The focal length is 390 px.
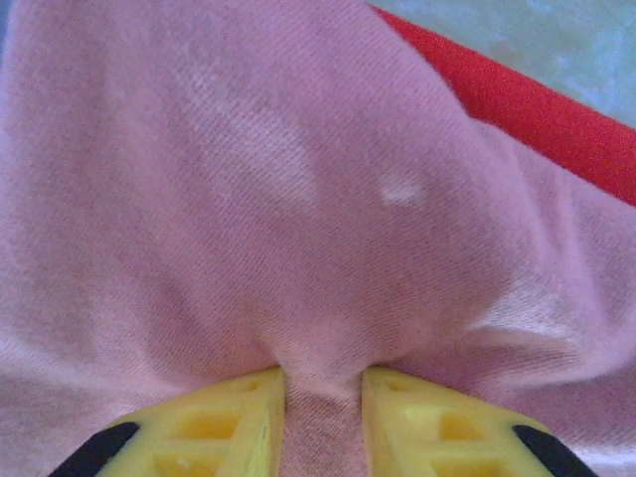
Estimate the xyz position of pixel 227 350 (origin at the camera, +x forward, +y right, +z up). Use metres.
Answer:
(0.083, -0.019, -0.024)

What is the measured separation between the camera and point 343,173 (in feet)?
0.229

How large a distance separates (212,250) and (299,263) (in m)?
0.017

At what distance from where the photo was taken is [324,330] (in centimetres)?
8.3

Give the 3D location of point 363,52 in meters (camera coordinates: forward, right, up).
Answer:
(0.068, 0.008, 0.033)

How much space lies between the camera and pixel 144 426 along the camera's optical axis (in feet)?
0.207

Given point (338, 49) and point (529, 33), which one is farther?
point (529, 33)

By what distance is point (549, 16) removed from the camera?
97 millimetres

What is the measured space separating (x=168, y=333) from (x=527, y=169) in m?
0.082

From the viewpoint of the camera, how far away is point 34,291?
0.078m

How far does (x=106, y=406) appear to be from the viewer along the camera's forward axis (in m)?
0.092

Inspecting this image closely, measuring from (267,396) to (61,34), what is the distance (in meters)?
0.075

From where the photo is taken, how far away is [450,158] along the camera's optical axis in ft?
0.231

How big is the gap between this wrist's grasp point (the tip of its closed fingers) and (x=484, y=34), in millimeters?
91

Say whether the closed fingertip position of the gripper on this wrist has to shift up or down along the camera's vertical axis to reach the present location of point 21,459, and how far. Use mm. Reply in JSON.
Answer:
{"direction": "down", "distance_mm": 20}

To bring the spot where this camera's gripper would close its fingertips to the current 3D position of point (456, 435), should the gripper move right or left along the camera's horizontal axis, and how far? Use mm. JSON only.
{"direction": "right", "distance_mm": 24}

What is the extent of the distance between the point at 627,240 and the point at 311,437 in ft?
0.257

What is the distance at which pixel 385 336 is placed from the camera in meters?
0.083

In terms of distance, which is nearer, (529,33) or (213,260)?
(213,260)

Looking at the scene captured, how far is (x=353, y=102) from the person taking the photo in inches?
2.69

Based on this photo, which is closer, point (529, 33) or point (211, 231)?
point (211, 231)

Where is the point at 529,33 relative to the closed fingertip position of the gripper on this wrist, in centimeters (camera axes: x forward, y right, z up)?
(0.2, 5.2, 8.1)

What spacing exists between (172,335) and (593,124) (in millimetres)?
108

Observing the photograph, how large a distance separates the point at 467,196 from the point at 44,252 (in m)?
0.083

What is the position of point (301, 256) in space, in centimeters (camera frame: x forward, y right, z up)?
(7.7, -0.3, -0.4)
